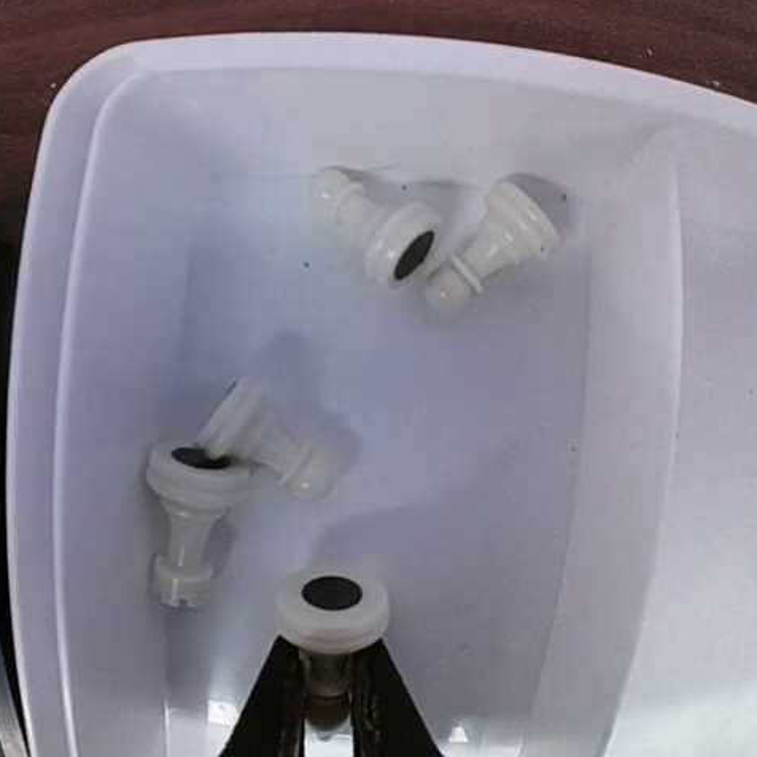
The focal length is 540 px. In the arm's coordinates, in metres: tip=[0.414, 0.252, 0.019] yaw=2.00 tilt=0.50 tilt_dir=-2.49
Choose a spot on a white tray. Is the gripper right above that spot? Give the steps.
White tray: at (578, 498)
Where the gripper would land: (328, 659)
Gap right in the image ~ 0.047 m
Gap up in the image ~ 0.030 m
Image right, in the arm's axes = (cos(yaw), sin(yaw)) = (cos(2.00), sin(2.00)) = (-0.416, 0.909)
Image up, in the arm's axes = (-sin(yaw), cos(yaw)) = (-0.909, -0.416)
Move = gap right * image right + gap up * image up = 0.047 * (-0.416, 0.909) + 0.030 * (-0.909, -0.416) = (-0.047, 0.030) m
New position = tip + move = (0.414, 0.252) + (-0.047, 0.030) = (0.367, 0.282) m
Distance to move = sqrt((-0.047)**2 + 0.030**2) = 0.056 m
Lined up (within 0.02 m)? 0.056 >= 0.02, so no
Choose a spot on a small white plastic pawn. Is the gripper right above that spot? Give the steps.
Small white plastic pawn: at (395, 236)
Where the gripper would land: (328, 659)
Gap right in the image ~ 0.014 m
Gap up in the image ~ 0.076 m
Image right, in the arm's axes = (cos(yaw), sin(yaw)) = (cos(2.00), sin(2.00)) = (-0.416, 0.909)
Image up, in the arm's axes = (-sin(yaw), cos(yaw)) = (-0.909, -0.416)
Move = gap right * image right + gap up * image up = 0.014 * (-0.416, 0.909) + 0.076 * (-0.909, -0.416) = (-0.075, -0.019) m
New position = tip + move = (0.414, 0.252) + (-0.075, -0.019) = (0.339, 0.233) m
Distance to move = sqrt((-0.075)**2 + (-0.019)**2) = 0.077 m
Lined up (within 0.02 m)? 0.077 >= 0.02, so no
